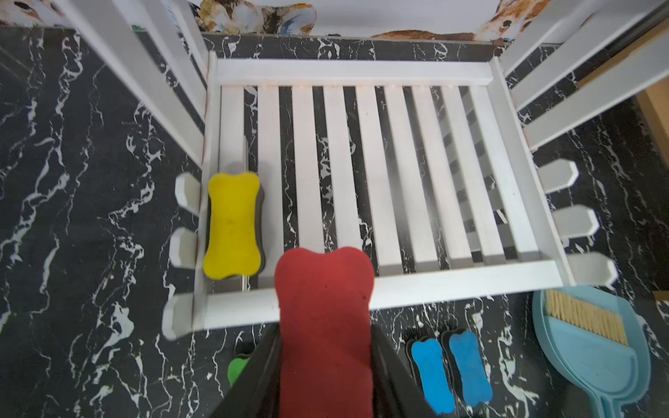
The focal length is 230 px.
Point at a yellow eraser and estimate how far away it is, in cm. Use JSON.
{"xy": [233, 225], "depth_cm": 16.3}
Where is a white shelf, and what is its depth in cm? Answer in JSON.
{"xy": [398, 289], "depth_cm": 17.1}
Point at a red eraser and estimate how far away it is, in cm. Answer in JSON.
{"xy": [324, 311], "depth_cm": 9.1}
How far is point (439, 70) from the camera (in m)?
0.235
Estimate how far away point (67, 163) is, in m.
0.312
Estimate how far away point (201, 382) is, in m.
0.261
